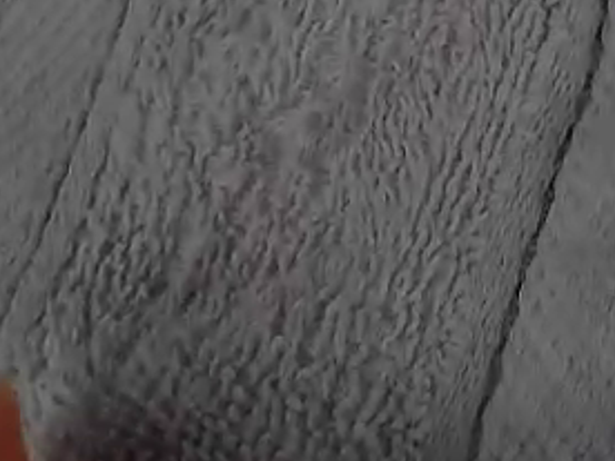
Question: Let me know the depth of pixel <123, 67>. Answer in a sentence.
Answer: The camera sees pixel <123, 67> at a depth of 0.136 m.

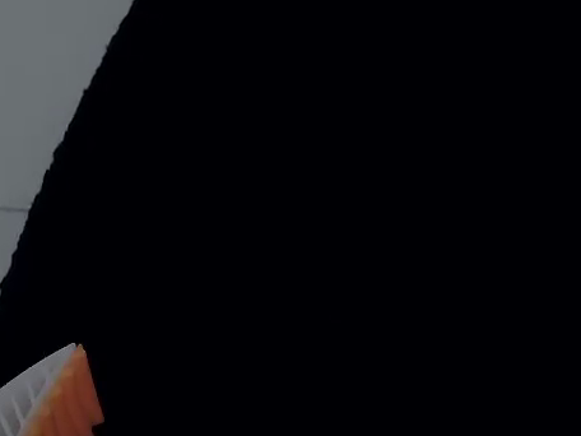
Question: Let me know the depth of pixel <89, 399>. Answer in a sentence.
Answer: The camera sees pixel <89, 399> at a depth of 0.118 m.

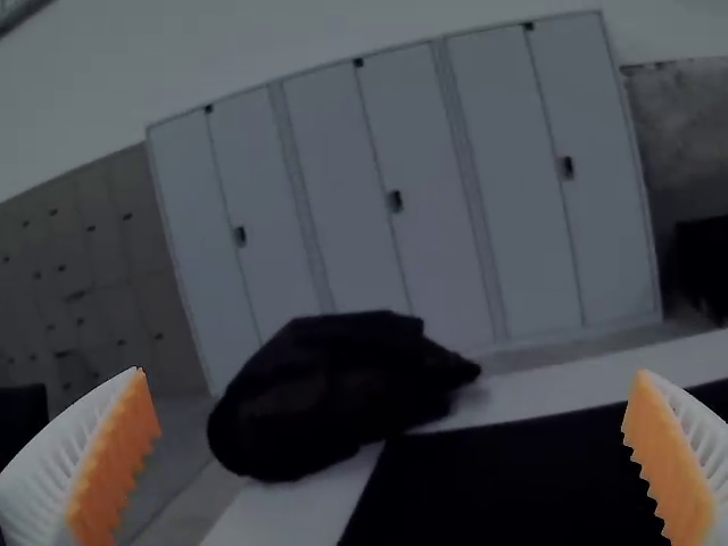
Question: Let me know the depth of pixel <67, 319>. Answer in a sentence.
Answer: The camera sees pixel <67, 319> at a depth of 4.086 m.

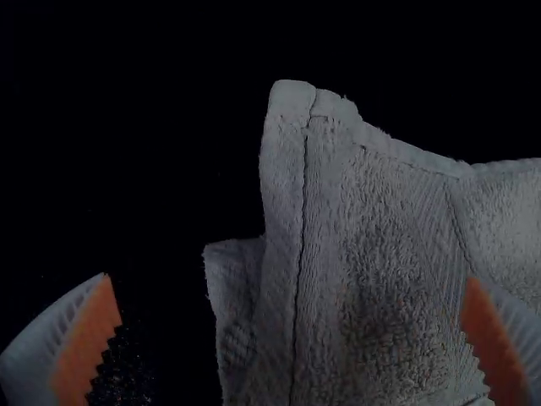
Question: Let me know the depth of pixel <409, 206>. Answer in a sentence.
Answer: The camera sees pixel <409, 206> at a depth of 0.169 m.

